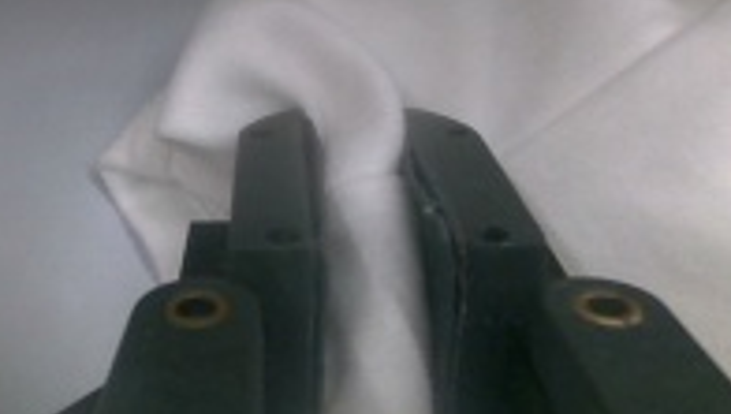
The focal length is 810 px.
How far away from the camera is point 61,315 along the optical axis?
4.21 inches

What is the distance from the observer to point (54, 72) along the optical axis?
0.404ft

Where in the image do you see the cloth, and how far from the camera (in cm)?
[356,106], 10.7 cm

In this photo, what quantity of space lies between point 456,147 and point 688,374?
0.038 meters

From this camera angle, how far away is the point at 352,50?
0.372 feet

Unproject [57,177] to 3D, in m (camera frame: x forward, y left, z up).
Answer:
(0.115, 0.045, 0.004)

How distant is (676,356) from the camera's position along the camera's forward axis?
0.069 metres

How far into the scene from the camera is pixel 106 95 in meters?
0.122

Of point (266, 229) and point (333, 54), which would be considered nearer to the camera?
point (266, 229)

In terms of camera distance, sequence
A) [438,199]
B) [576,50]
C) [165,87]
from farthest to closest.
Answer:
1. [576,50]
2. [165,87]
3. [438,199]

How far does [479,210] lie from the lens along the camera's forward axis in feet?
0.272

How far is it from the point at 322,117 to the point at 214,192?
0.019 metres

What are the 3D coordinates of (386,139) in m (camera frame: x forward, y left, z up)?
(0.101, -0.002, 0.008)

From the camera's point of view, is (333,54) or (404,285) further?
(333,54)

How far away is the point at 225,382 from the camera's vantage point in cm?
6.2

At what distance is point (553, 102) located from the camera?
0.120 m

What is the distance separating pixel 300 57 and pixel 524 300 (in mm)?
49

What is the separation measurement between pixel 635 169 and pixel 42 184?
3.25 inches
